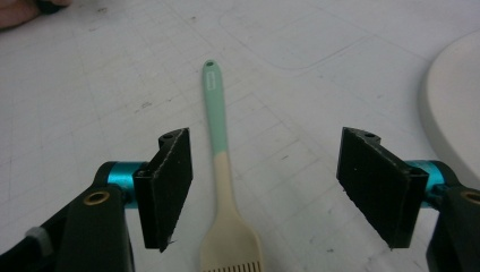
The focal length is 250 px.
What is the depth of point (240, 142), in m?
0.174
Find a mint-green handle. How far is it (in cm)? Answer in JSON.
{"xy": [212, 74], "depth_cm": 21.7}
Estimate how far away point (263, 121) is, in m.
0.182
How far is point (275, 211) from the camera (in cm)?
14.1
